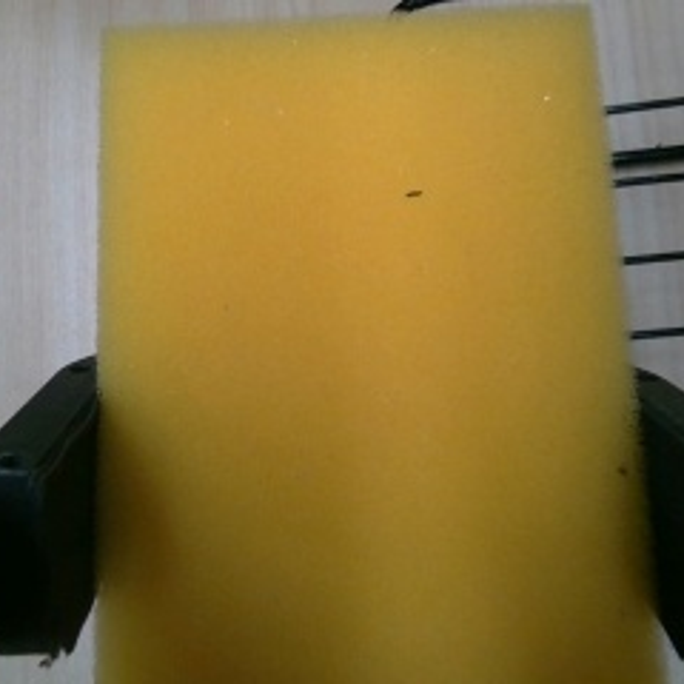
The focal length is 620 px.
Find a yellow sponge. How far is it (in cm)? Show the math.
Location: (371, 508)
Edge pixels: (101, 346), (625, 346)
Size in the image = 625 - 101 = 524 px
Physical size ≈ 6.6 cm
Depth = focal length × physical size / size in the image = 620 × 6.6 / 524 = 7.8 cm
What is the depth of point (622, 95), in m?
0.177
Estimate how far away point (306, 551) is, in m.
0.074
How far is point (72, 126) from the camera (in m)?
0.194
